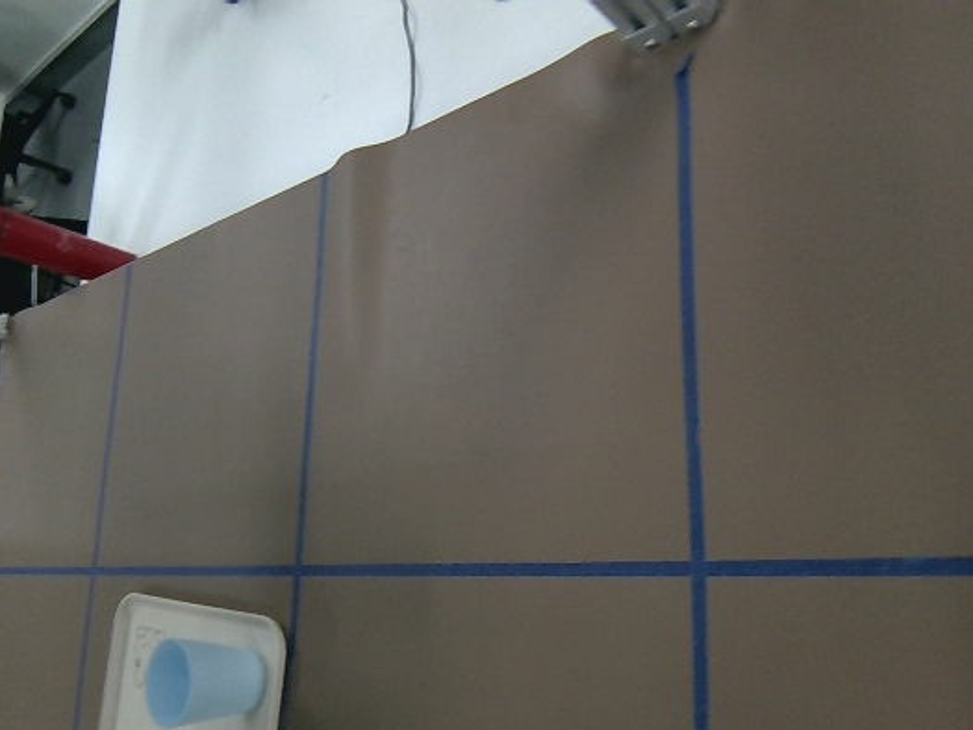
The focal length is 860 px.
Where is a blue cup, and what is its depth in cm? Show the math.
Pixel: (199, 680)
Edge pixels: (147, 683), (265, 683)
Apparent size = 265 - 147 = 118 px
Real size: about 10.3 cm
Distance = focal length * real size / apparent size = 860 * 10.3 / 118 = 75.1 cm
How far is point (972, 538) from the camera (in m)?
0.434
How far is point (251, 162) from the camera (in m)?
1.162
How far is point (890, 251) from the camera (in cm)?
48.5
